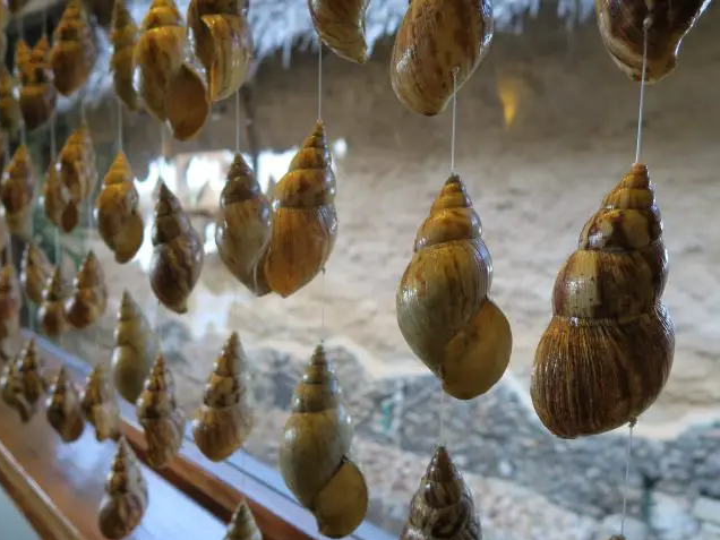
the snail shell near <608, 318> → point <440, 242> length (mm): 76
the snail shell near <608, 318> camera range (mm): 388
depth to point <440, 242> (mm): 434
